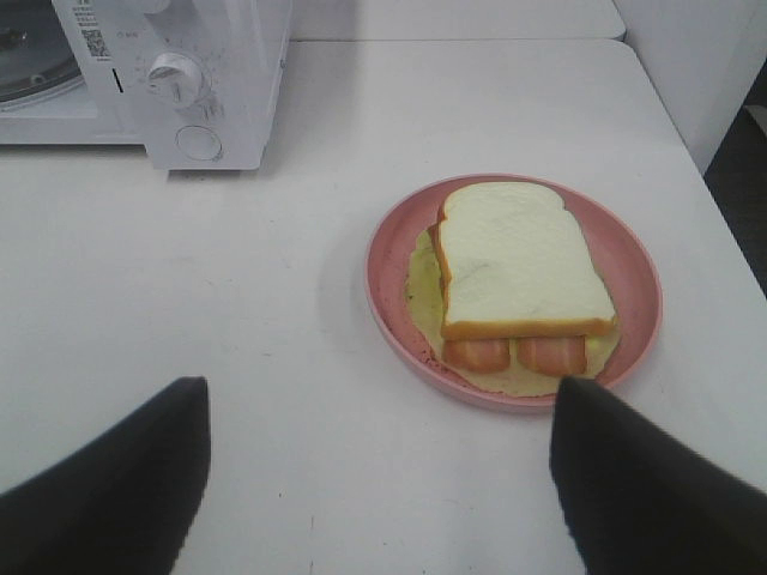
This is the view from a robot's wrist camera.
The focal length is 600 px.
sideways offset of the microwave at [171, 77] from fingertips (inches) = 5.7 left
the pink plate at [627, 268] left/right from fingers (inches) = 7.4 right
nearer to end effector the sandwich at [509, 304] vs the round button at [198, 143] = sandwich
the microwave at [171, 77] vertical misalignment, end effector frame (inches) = 1.7 up
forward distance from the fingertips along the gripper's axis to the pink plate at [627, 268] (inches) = 12.3
